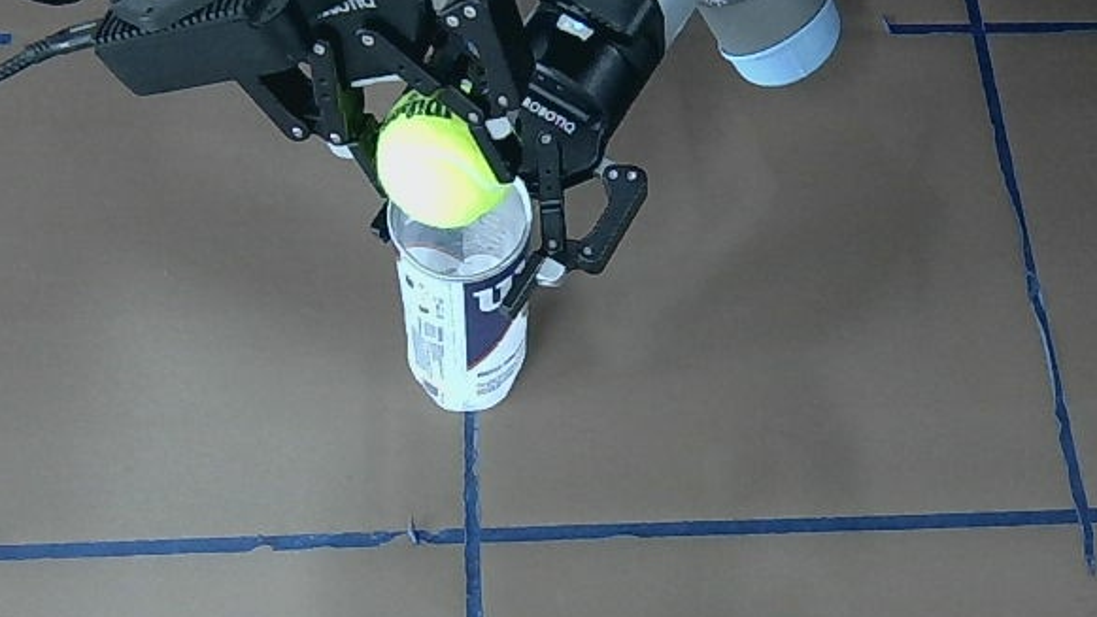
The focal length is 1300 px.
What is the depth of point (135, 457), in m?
0.84
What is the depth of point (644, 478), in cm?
85.5
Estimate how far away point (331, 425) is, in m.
0.86
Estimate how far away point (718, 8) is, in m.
0.79
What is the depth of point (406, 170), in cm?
60.9
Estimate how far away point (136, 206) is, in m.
0.92
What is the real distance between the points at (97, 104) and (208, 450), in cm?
29.4
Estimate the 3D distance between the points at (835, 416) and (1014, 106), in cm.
30.7
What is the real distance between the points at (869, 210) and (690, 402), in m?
0.21
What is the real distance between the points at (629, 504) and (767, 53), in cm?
30.0
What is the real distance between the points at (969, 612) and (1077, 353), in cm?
21.2
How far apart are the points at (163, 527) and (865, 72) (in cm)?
61.2
